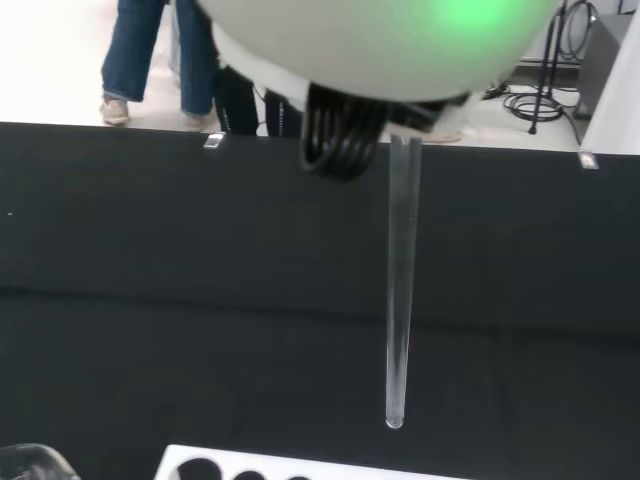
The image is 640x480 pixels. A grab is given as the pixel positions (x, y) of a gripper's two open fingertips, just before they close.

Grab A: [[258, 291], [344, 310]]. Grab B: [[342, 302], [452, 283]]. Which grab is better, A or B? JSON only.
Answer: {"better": "B", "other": "misses"}

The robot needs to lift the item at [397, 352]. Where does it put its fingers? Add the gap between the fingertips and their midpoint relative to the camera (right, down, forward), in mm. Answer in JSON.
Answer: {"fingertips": [[385, 315], [418, 273]], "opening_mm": 39, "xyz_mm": [43, 29, 329]}

